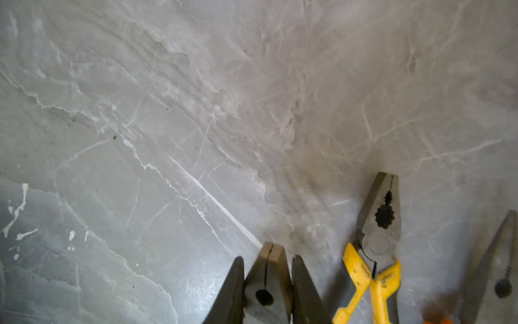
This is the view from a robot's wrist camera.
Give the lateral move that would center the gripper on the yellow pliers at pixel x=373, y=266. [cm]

Right: 7.2 cm

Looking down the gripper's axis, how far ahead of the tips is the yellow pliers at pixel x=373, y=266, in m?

0.018 m

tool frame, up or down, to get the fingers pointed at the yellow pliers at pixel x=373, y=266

Down

